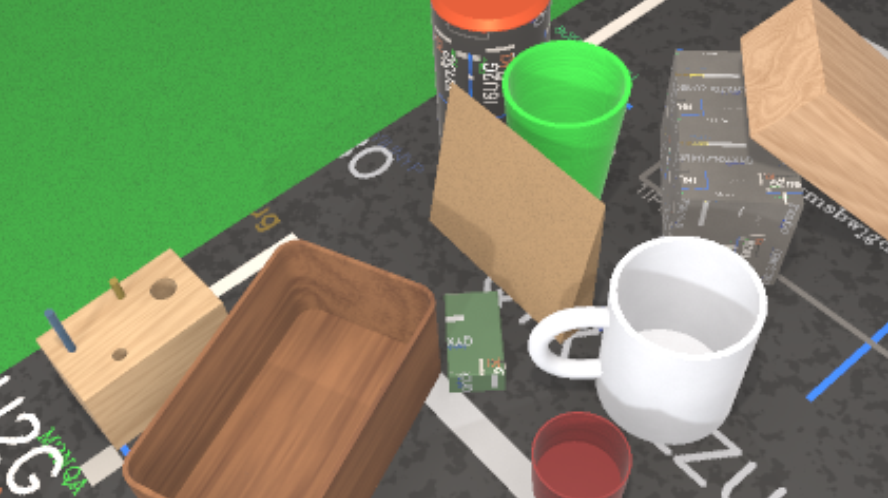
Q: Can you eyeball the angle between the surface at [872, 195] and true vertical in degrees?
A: Roughly 0 deg
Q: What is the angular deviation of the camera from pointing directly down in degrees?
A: Roughly 38 deg
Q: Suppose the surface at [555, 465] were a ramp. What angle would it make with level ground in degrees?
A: Roughly 0 deg
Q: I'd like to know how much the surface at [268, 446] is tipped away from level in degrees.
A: Roughly 0 deg
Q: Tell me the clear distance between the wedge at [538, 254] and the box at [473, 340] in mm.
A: Roughly 11 mm
